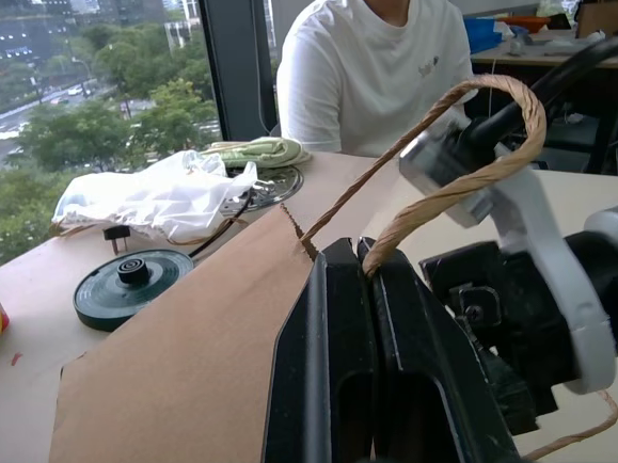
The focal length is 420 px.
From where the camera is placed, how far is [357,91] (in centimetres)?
85.4

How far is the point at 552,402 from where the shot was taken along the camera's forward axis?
0.153 meters

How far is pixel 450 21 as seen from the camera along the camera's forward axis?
2.895 feet

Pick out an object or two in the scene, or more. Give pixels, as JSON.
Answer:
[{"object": "twine handle", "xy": [454, 200]}]

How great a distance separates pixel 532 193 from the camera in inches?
5.87

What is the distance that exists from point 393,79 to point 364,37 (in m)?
0.103

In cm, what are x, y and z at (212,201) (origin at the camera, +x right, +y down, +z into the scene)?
(-11.7, -3.7, 52.6)

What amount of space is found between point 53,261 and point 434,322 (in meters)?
0.536

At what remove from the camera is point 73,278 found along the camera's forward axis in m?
0.464

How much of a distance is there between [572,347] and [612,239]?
53mm

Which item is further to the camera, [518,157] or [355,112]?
[355,112]

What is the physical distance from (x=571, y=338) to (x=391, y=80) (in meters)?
0.816

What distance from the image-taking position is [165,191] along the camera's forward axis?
54.4 cm

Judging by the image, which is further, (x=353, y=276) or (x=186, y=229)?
(x=186, y=229)

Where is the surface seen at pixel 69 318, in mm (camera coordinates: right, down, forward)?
(-229, 84, 410)

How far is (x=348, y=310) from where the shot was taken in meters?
0.067

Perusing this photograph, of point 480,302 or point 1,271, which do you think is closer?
point 480,302

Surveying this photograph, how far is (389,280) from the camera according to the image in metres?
0.073
